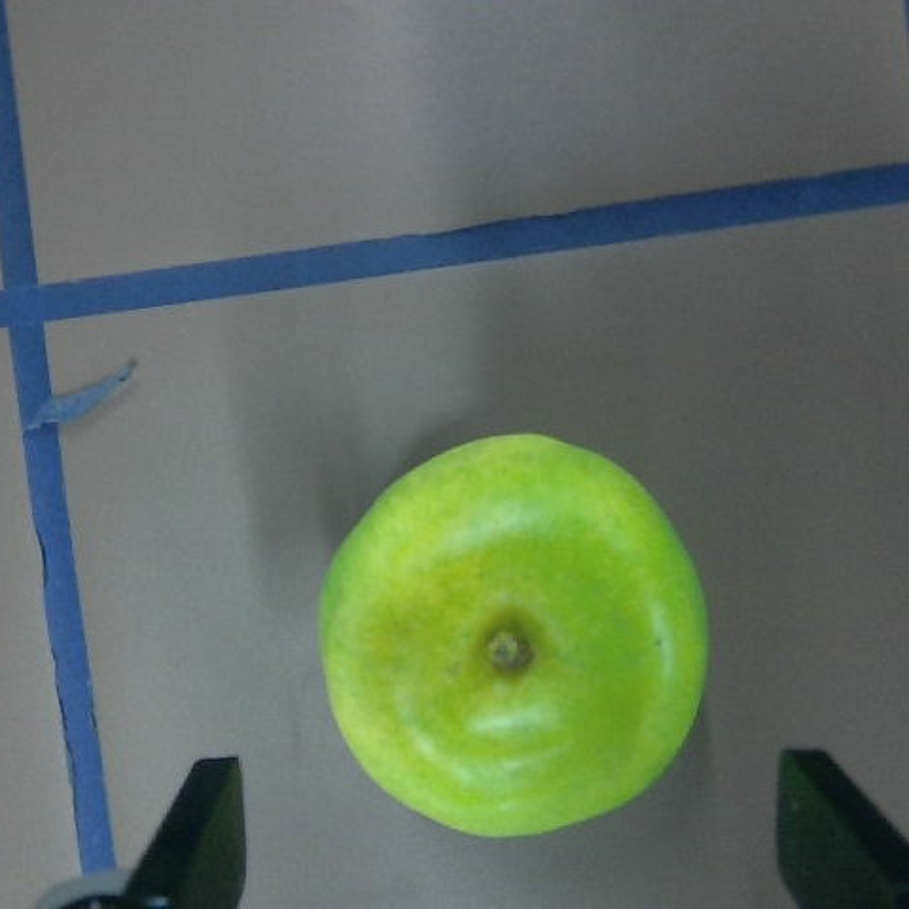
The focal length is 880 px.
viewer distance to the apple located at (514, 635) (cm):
16.9
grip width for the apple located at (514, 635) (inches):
3.1
